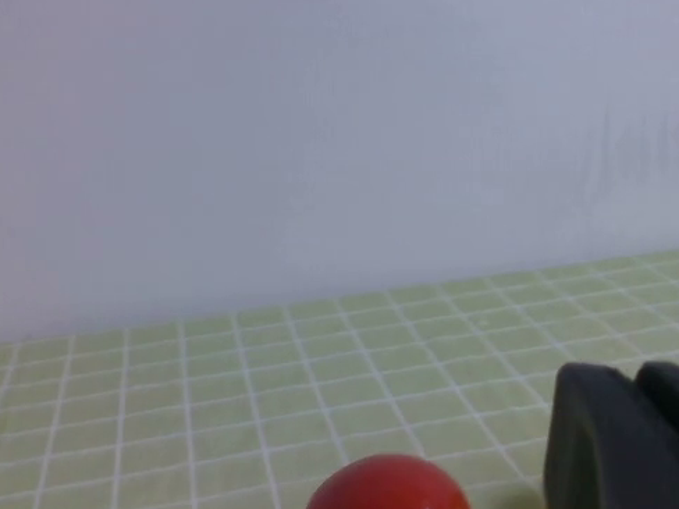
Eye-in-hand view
What depth would a depth sensor at the camera report for pixel column 256, row 93? Reply in plain English. -> The camera is 67.7 cm from pixel column 256, row 93.
Using depth, how far is pixel column 603, row 412 from pixel column 256, row 93? Reply in plain English. -> approx 60.7 cm
Find the depth of pixel column 355, row 454. Reply in plain English. -> Pixel column 355, row 454 sits about 52.5 cm away.
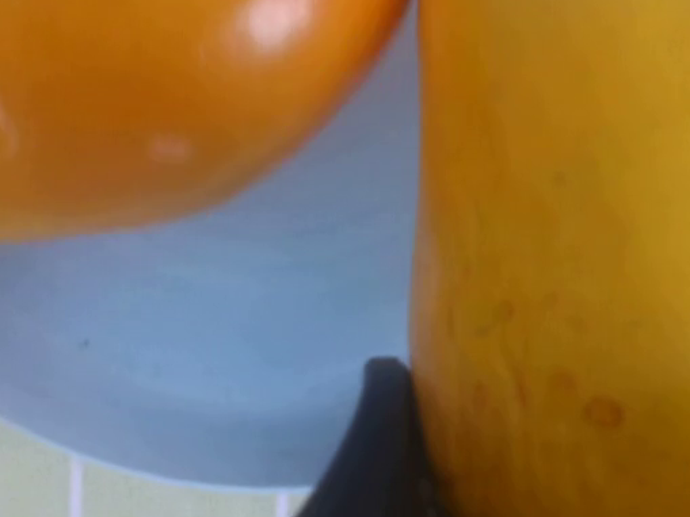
What depth would a depth sensor at the camera report for pixel column 157, row 460? Reply in plain English. -> The camera is 18.0 cm from pixel column 157, row 460.
Using depth, how far is pixel column 157, row 460 from pixel column 298, row 443? Reply in plain English. -> approx 3.1 cm
Find the depth of pixel column 388, row 164. Reply in plain English. -> Pixel column 388, row 164 sits about 16.7 cm away.
